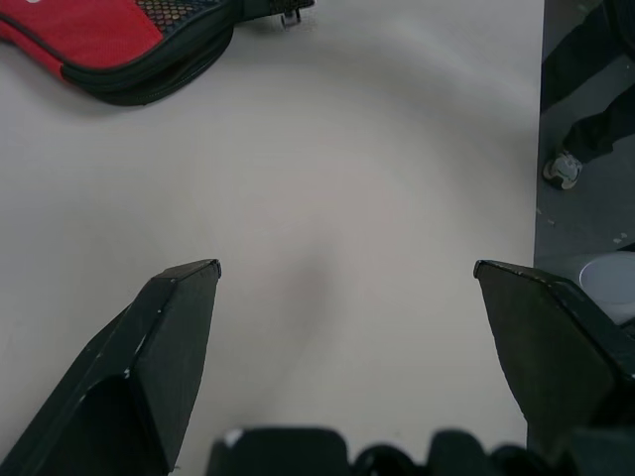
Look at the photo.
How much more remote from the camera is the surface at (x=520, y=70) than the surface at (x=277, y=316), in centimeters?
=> around 13.8 centimetres
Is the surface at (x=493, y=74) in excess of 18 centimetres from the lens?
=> yep
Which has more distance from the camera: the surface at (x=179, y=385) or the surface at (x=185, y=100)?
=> the surface at (x=185, y=100)
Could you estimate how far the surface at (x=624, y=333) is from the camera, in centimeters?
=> around 6.4 centimetres
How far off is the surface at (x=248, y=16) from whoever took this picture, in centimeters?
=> around 25.1 centimetres
